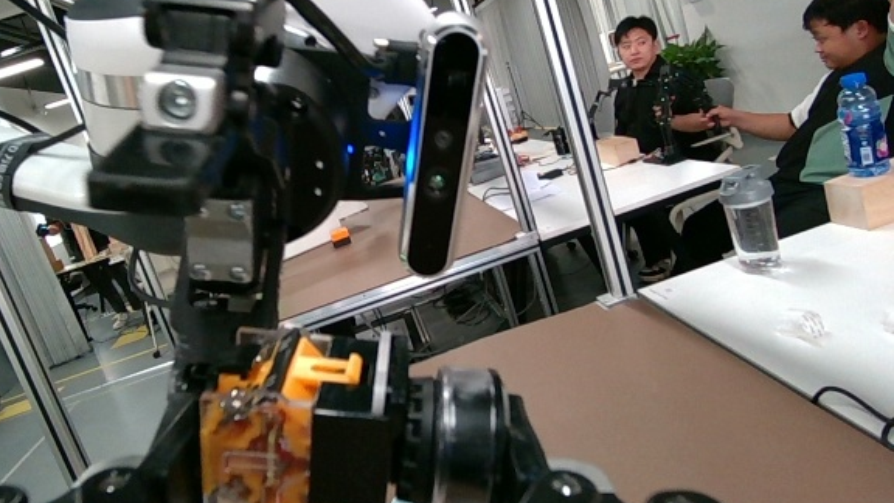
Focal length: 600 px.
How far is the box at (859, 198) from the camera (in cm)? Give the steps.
True span ≈ 10.1 cm
Edge pixels: (858, 178), (862, 227)
Apparent span = √((862 - 858)² + (227 - 178)²) = 49 px
Depth = focal length × true span / apparent span = 600 × 10.1 / 49 = 123.7 cm
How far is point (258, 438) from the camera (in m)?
0.123
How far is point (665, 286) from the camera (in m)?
1.236
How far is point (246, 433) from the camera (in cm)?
12.3
